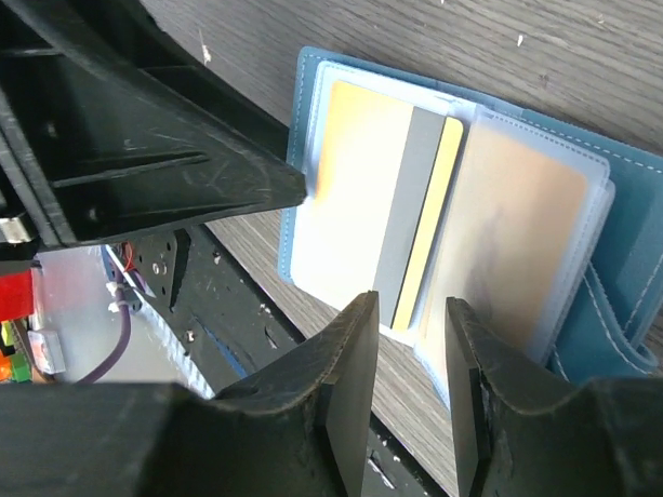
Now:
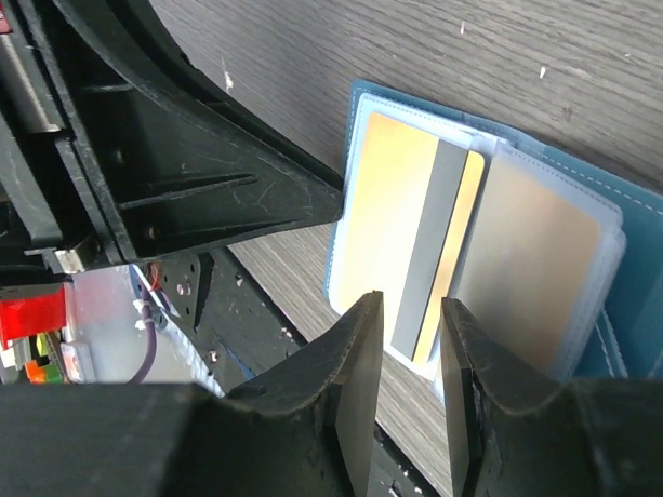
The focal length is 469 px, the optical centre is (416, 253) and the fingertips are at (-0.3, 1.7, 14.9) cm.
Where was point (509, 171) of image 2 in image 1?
[491, 135]
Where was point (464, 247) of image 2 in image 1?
[444, 213]
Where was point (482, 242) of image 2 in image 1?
[461, 203]
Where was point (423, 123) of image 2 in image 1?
[395, 91]
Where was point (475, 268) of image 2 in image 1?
[457, 231]
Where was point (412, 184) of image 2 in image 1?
[384, 153]
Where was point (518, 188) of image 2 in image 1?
[500, 151]
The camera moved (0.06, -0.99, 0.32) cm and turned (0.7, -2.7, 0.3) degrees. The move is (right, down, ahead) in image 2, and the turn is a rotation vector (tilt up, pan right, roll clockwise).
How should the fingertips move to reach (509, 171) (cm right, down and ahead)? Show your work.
In image 1: (491, 135)
Lens distortion: small
With the camera's turn undone = (491, 135) rotated by (-0.7, 2.7, -0.3) degrees = (513, 140)
Parallax in y = 140 - 171 = -31 px
Pixels from centre = 140 - 253 = -113 px
Depth = (focal length * move down - pixels from centre * move ahead) / parallax = (469 * (-0.99) - (-113) * 0.32) / (-31) = (-464.31 - (-36.16)) / (-31) = -428.15 / (-31) = 13.8 cm
Right of the camera = (x - centre x) * depth / focal length = (509 - 416) * 13.8 / 469 = 2.7 cm
Down from the camera = (y - centre y) * depth / focal length = (171 - 253) * 13.8 / 469 = -2.4 cm
Offset = (right, down, depth) - fingertips = (2.7, -2.4, 13.8) - (-0.3, 1.7, 14.9) = (3.0, -4.1, -1.1) cm
If I closed now, would that point be between the fingertips? no
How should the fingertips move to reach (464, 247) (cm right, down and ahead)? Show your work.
In image 1: (444, 213)
Lens distortion: small
With the camera's turn undone = (444, 213) rotated by (-0.7, 2.7, -0.3) degrees = (466, 218)
Parallax in y = 218 - 247 = -29 px
Pixels from centre = 218 - 253 = -35 px
Depth = (focal length * move down - pixels from centre * move ahead) / parallax = (469 * (-0.99) - (-35) * 0.32) / (-29) = (-464.31 - (-11.2)) / (-29) = -453.11 / (-29) = 15.6 cm
Right of the camera = (x - centre x) * depth / focal length = (464 - 416) * 15.6 / 469 = 1.6 cm
Down from the camera = (y - centre y) * depth / focal length = (247 - 253) * 15.6 / 469 = -0.2 cm
Offset = (right, down, depth) - fingertips = (1.6, -0.2, 15.6) - (-0.3, 1.7, 14.9) = (1.9, -1.9, 0.7) cm
If I closed now, would that point be between the fingertips? no
